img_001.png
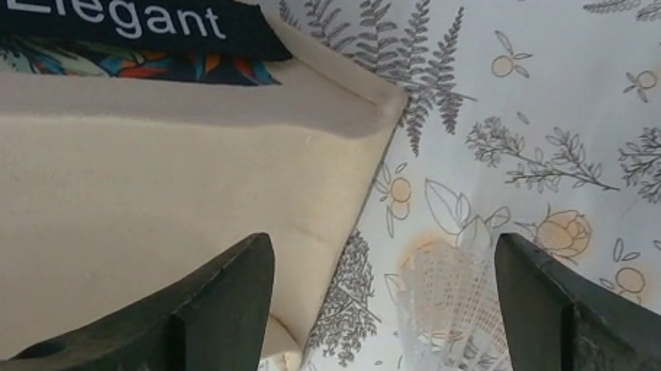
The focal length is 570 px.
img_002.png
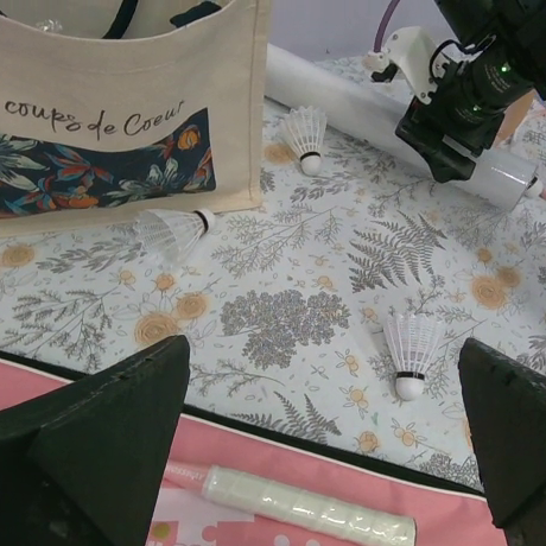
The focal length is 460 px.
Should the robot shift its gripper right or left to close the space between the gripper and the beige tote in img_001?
Left.
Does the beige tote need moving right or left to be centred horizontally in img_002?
Right.
